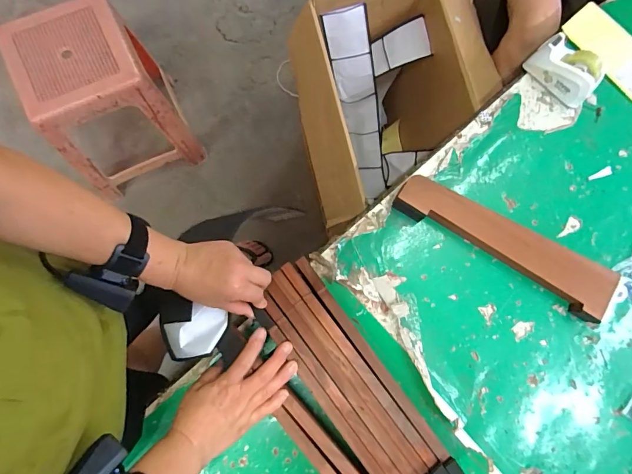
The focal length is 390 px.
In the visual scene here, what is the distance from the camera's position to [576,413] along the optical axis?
568mm

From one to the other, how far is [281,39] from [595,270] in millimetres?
1248

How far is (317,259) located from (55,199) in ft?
1.154

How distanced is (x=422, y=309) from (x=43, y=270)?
48.8cm

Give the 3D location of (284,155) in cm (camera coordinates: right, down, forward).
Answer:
(-10.6, -27.4, 130.7)

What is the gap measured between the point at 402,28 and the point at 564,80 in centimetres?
41.4

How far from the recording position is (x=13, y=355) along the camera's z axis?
308mm

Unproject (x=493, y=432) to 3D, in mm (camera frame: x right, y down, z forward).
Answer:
(255, 281, 559)

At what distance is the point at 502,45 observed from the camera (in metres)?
0.837

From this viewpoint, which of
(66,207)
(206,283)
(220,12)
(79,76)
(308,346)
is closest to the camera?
(66,207)

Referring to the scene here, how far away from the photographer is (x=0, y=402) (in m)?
0.293

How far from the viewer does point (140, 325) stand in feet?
2.156

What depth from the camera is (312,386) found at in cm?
51.4

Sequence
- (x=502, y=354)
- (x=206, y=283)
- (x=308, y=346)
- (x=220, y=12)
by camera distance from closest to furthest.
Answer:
(x=206, y=283) < (x=308, y=346) < (x=502, y=354) < (x=220, y=12)

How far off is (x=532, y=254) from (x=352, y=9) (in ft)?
2.059

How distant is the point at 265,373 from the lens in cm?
49.9

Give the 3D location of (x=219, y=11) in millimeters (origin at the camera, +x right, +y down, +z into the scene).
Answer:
(-350, -821, 1415)

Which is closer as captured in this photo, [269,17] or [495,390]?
[495,390]

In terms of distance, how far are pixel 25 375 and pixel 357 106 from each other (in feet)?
2.861

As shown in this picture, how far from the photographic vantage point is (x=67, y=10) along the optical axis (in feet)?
2.964

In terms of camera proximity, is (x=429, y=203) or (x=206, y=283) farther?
(x=429, y=203)

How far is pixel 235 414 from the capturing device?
0.481m
